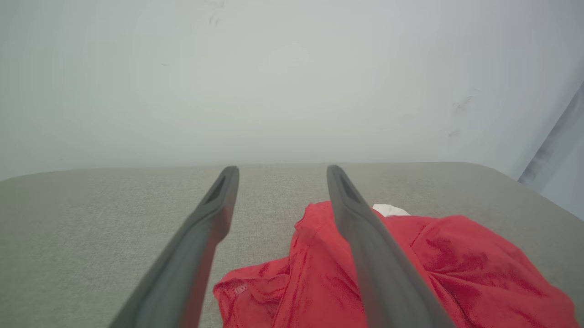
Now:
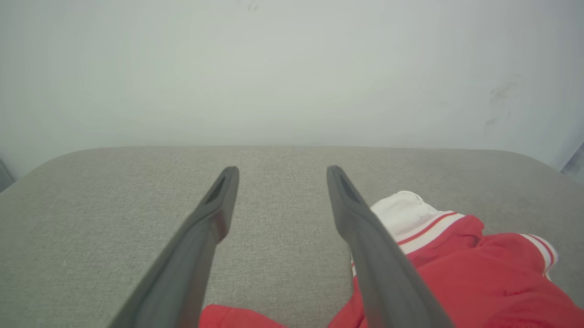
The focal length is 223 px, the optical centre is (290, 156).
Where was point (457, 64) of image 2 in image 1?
[418, 81]
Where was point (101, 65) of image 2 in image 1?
[46, 82]
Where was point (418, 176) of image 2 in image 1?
[383, 194]
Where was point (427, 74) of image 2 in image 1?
[390, 90]
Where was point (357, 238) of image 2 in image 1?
on the gripper
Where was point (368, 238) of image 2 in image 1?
on the gripper
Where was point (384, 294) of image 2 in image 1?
on the gripper
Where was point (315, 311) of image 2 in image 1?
out of view
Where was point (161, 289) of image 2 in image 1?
on the gripper
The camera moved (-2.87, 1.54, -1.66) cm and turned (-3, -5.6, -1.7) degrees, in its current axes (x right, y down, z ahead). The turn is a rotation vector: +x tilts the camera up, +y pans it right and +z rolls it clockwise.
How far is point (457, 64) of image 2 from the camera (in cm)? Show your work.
Match in image 1: (418, 81)
Lens distortion: too large to triangulate
Estimated depth ≈ 57.2 cm
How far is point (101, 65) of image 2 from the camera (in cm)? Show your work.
Match in image 1: (46, 82)
Lens distortion: too large to triangulate
Estimated depth ≈ 47.7 cm
